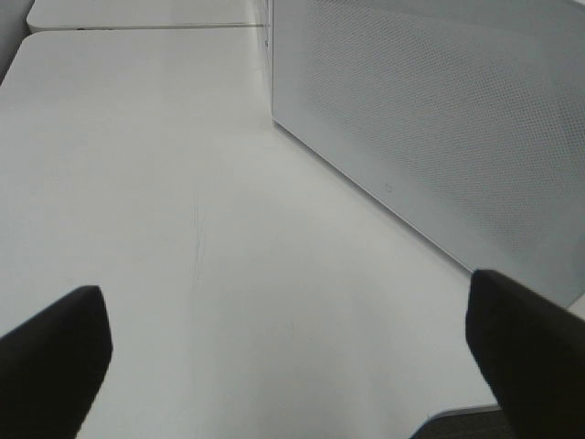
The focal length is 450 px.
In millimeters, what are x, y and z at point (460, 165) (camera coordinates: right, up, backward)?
(131, 26, -350)

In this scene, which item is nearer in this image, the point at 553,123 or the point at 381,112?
the point at 553,123

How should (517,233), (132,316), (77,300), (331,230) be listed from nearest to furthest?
(77,300) → (517,233) → (132,316) → (331,230)

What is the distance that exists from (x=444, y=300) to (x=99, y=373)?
0.337 meters

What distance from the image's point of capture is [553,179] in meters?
0.295

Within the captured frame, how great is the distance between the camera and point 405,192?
417 mm

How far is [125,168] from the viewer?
1.579 feet

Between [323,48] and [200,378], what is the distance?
0.296m

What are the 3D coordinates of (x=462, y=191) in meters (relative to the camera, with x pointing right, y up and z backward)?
(0.137, 0.006, -0.362)

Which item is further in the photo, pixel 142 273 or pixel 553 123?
pixel 142 273

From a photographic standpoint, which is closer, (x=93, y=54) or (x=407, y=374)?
(x=407, y=374)

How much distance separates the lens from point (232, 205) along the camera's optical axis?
0.455 m

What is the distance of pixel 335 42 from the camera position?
393 millimetres

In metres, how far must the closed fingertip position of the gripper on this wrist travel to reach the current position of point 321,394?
0.247

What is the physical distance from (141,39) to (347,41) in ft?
1.256

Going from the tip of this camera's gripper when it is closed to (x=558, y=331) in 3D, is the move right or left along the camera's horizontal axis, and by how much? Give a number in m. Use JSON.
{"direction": "right", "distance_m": 0.051}

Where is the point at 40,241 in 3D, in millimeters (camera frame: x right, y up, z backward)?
(-229, -39, -416)

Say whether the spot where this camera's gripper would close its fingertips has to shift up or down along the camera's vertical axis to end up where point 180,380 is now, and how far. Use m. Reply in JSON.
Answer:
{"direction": "down", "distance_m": 0.104}

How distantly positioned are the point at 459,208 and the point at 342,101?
143mm

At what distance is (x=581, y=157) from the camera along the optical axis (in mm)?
274

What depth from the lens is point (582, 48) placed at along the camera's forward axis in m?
0.245

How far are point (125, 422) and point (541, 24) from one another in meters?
0.367

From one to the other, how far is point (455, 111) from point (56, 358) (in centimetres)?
30.4

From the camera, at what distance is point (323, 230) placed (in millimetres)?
438

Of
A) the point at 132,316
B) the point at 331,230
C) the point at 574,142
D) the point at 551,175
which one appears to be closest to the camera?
the point at 574,142

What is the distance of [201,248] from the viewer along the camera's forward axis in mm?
419

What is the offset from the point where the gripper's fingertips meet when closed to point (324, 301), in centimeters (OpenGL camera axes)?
(2.9, -5.6, -26.8)
